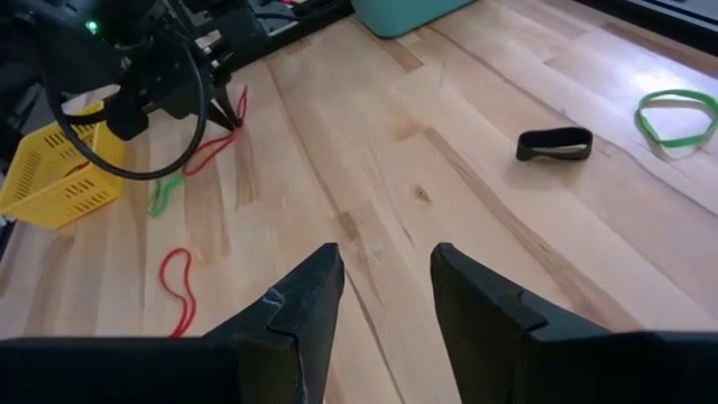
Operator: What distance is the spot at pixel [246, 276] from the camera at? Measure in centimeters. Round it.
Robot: 31 cm
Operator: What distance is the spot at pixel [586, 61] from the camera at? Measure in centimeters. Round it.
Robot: 35 cm
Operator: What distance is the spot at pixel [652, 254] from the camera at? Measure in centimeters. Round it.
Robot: 23 cm
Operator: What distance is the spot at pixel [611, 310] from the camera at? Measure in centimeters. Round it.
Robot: 21 cm
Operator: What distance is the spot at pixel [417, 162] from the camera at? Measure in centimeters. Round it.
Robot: 33 cm
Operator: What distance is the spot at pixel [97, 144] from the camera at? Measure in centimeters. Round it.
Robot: 41 cm
